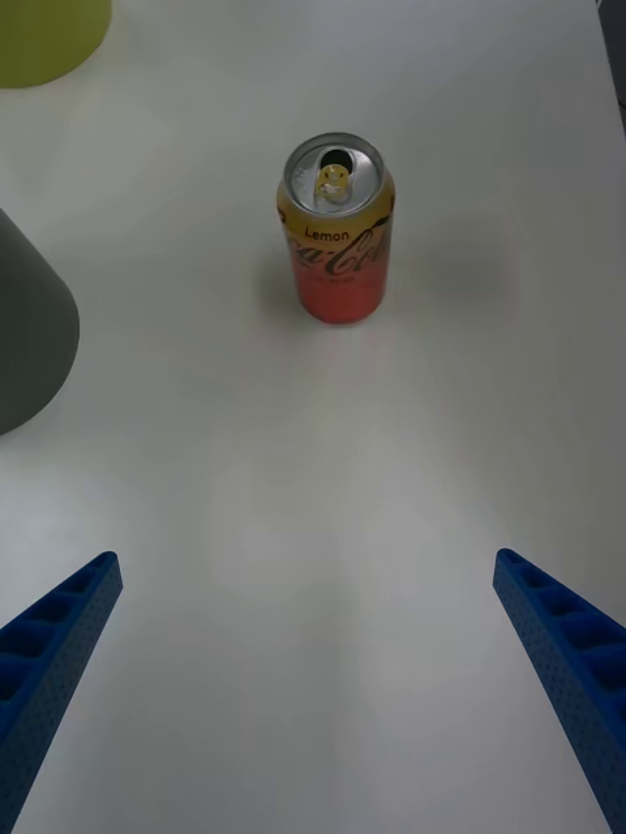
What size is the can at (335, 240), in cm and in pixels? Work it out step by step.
Actual size ≈ 12.4 cm
Endpoints: (335, 133), (335, 323)
Size in pixels = 323 - 133 = 190 px
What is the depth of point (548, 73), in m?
0.420
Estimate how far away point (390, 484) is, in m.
0.340
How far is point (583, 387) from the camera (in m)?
0.345
